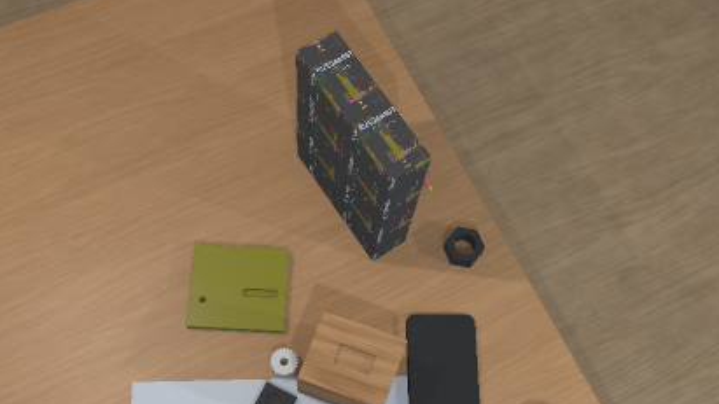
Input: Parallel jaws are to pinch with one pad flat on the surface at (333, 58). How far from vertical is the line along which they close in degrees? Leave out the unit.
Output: 0
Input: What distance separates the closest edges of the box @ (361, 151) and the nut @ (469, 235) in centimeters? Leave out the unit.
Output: 4.3
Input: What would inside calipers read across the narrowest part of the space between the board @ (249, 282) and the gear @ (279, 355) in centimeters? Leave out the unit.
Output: 1.9
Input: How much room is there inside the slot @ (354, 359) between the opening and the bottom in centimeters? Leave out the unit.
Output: 0.5
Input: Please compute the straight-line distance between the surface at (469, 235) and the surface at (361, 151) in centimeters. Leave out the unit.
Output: 21.7
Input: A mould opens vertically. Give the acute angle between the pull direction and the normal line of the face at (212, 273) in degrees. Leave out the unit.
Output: 0
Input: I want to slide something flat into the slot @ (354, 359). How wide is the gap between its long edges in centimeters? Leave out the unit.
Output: 2.1
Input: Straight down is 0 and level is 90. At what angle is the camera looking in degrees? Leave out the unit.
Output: 24
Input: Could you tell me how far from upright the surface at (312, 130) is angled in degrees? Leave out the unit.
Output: 0
